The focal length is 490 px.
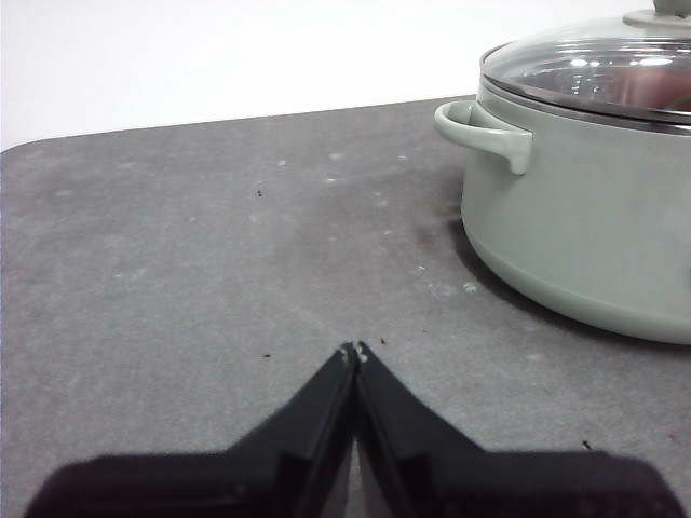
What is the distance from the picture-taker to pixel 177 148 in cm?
64.4

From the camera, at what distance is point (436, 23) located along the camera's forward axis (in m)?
0.746

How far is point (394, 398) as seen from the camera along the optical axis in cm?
9.8

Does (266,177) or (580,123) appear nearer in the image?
(580,123)

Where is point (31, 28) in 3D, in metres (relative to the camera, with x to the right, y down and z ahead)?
(-0.416, -0.299, 0.633)

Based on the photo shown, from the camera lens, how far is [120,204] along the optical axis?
501mm

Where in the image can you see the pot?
(583,227)

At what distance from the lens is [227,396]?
10.96 inches

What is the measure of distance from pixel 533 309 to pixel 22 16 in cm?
70.8

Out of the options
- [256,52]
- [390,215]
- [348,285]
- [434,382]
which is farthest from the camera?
[256,52]

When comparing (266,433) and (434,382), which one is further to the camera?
(434,382)

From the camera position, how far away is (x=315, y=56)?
73.3 cm

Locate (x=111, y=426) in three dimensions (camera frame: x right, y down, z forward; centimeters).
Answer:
(-13.0, 9.0, 26.5)

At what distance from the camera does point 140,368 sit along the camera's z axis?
0.301 meters

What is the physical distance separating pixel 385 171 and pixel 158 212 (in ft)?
0.796

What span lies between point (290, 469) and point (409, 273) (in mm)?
318

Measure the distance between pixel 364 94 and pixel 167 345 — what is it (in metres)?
0.579

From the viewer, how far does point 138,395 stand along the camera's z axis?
0.283 metres
